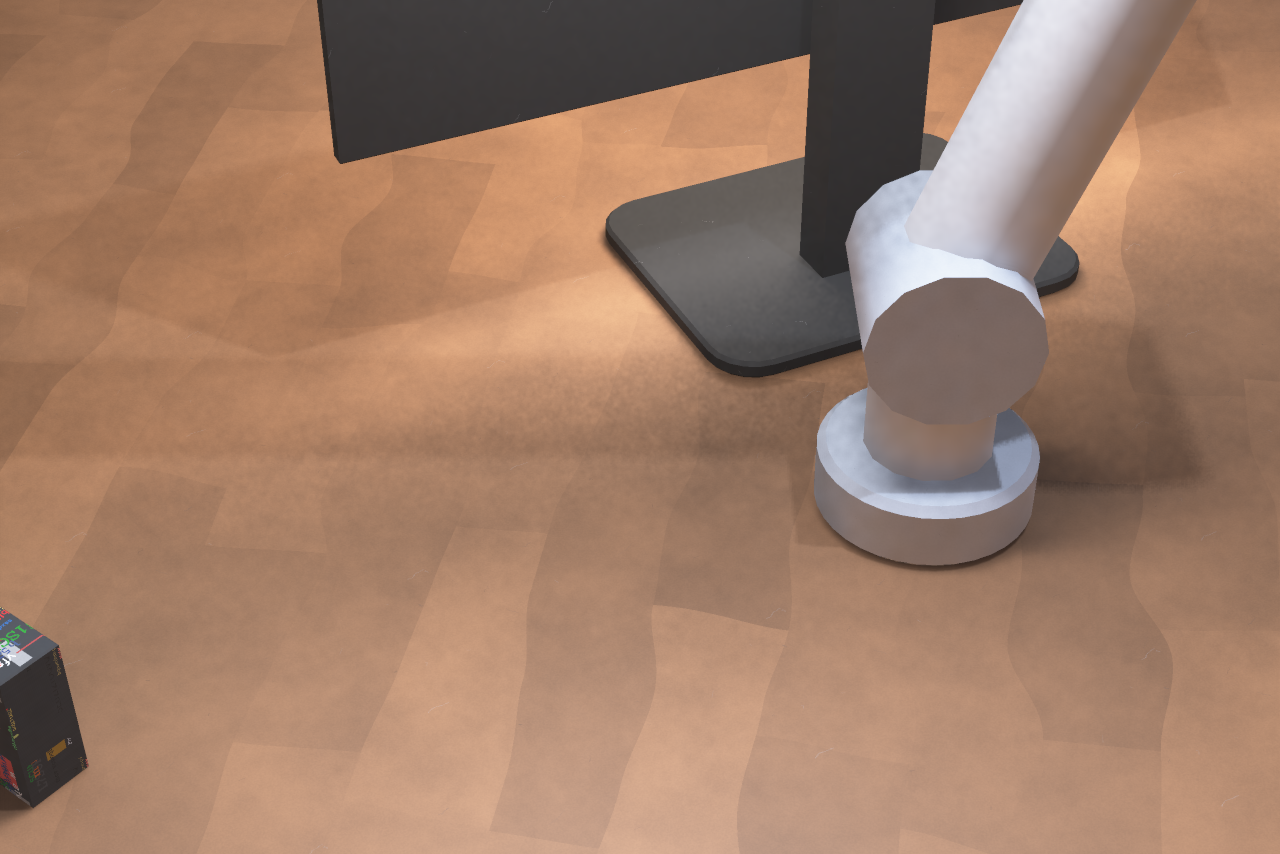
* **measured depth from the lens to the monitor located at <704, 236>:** 111.3 centimetres
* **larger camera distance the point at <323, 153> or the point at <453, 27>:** the point at <323, 153>
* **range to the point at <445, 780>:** 81.8 centimetres
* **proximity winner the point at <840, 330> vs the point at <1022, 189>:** the point at <1022, 189>
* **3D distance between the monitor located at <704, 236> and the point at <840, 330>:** 11.1 centimetres
